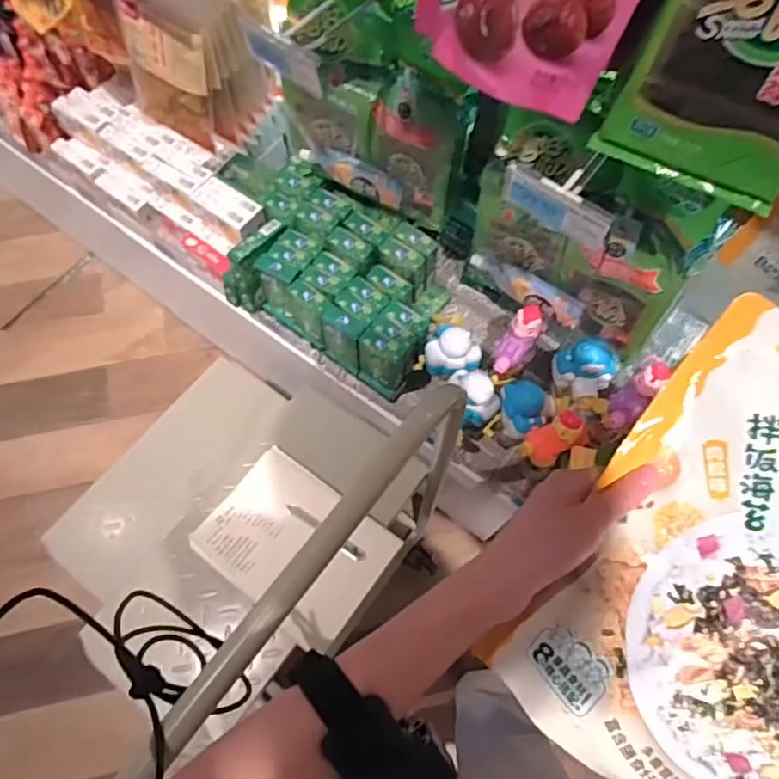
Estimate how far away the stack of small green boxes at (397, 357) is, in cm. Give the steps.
Endpoints: (410, 307), (367, 385)
Physical size ≈ 15.0 cm
Size in pixels = √((410 − 367)² + (385 − 307)²) = 89 px
Focal length ≈ 570 px
Depth = focal length × physical size ÷ size in pixels = 570 × 15.0 ÷ 89 = 96.1 cm
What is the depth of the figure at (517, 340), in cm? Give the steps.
Endpoints: (537, 304), (500, 376)
Physical size ≈ 11.5 cm
Size in pixels = √((537 − 500)² + (376 − 304)²) = 81 px
Depth = focal length × physical size ÷ size in pixels = 570 × 11.5 ÷ 81 = 80.9 cm
